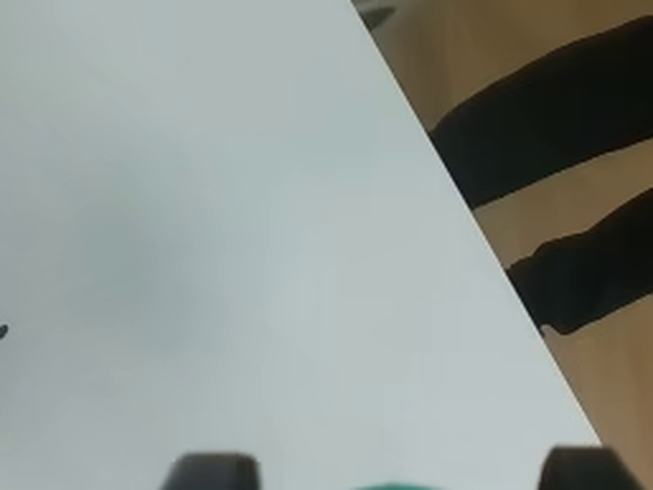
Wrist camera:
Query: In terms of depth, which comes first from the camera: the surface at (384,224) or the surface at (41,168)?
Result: surface at (41,168)
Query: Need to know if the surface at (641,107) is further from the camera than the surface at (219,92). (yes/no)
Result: Yes.
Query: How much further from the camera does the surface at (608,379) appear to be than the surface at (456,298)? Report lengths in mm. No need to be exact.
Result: 1544
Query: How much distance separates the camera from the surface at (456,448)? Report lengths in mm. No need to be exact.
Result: 634
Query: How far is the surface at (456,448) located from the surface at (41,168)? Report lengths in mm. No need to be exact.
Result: 216
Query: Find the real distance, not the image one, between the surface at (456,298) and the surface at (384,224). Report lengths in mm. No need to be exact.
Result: 49
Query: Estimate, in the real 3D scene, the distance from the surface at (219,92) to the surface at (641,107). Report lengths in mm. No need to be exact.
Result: 917
